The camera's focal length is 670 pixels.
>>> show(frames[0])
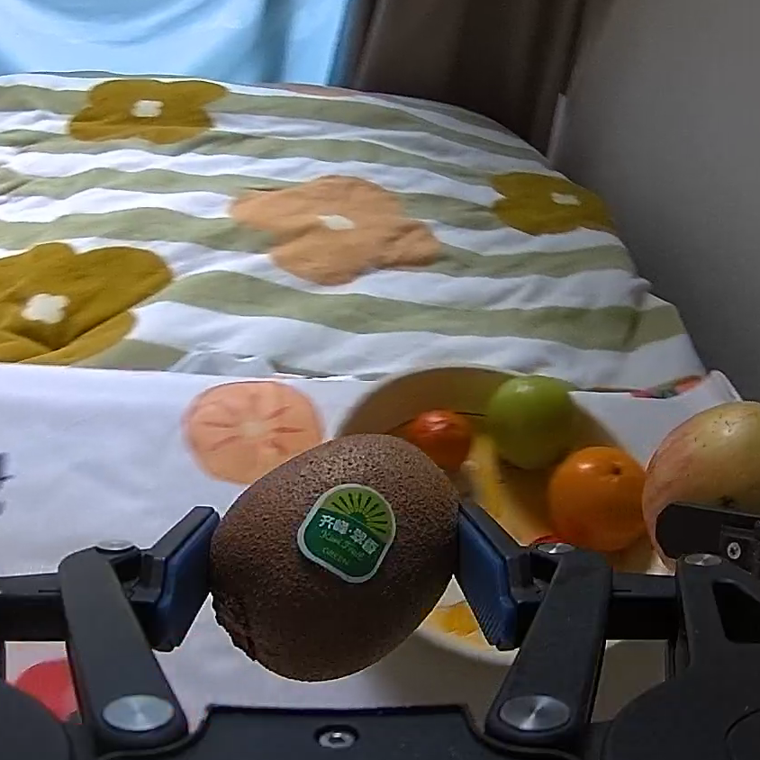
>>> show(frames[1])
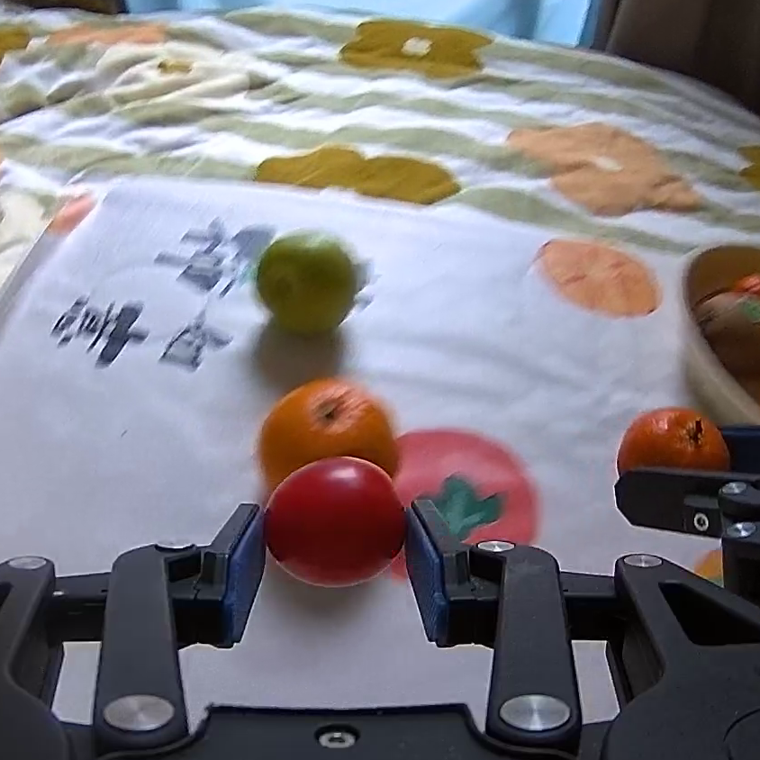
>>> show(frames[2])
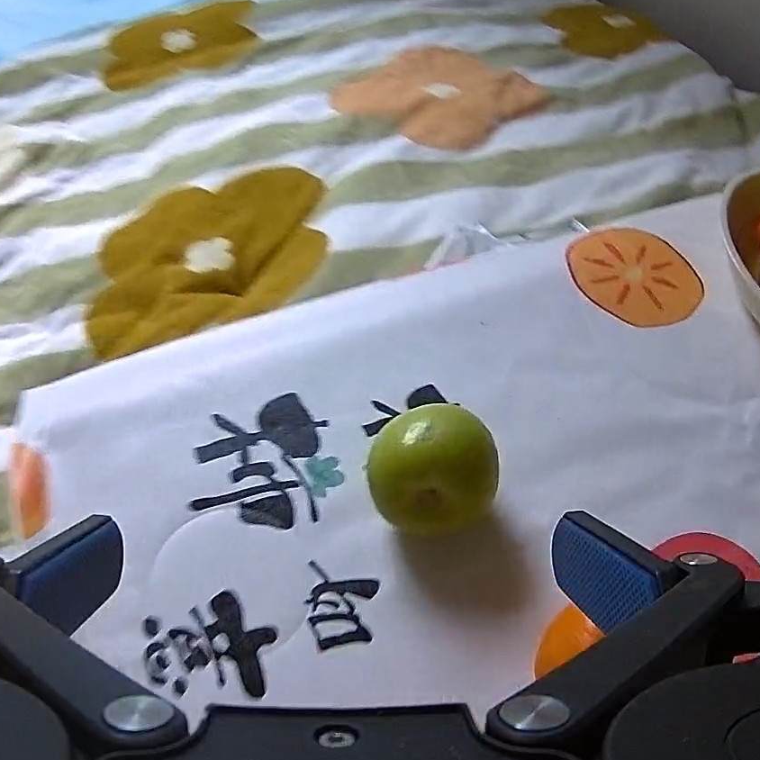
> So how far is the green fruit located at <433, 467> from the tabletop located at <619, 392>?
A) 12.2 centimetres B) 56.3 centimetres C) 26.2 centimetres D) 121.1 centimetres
A
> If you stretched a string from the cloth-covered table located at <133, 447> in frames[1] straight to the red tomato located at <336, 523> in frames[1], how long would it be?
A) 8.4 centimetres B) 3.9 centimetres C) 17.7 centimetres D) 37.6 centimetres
C
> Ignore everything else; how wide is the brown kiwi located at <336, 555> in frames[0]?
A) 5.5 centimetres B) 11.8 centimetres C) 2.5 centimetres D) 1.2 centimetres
A
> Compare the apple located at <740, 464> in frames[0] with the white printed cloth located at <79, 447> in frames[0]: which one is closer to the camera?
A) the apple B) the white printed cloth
A
